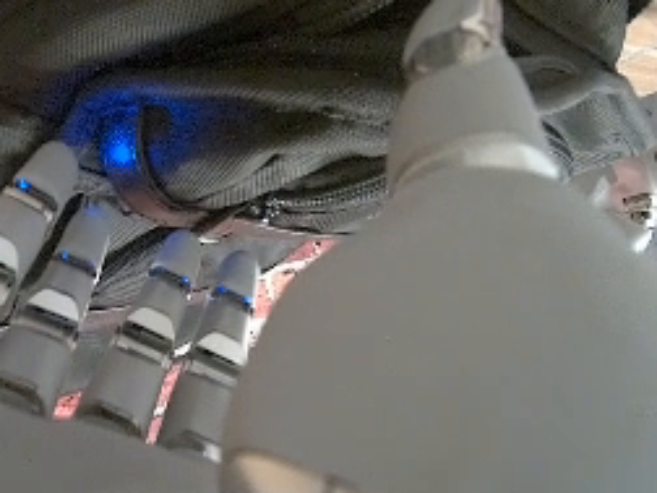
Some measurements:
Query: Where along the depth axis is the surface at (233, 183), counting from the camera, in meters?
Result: Somewhere near 0.169m.
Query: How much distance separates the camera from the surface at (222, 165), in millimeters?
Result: Maybe 162mm.
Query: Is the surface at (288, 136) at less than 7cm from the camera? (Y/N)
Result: N.
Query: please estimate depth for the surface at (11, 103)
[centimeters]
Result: The camera is 17.0cm from the surface at (11, 103).
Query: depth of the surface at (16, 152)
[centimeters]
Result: The surface at (16, 152) sits about 18.7cm away.
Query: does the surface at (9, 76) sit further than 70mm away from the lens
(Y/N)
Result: Y.
